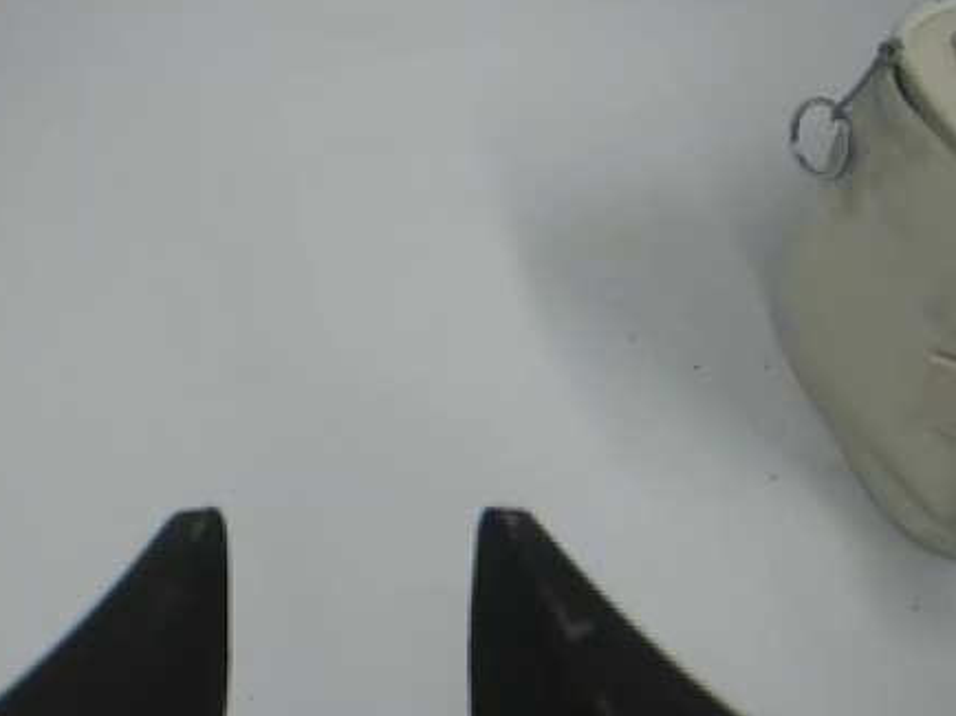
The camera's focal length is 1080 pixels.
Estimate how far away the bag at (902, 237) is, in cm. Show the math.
True size ≈ 18.0 cm
Endpoints: (902, 23), (902, 525)
Size in the image = 525 - 23 = 502 px
Depth = focal length · true size / size in the image = 1080 · 18.0 / 502 = 38.7 cm
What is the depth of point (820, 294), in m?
0.42
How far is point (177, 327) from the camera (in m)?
0.48
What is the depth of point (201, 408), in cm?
45.3
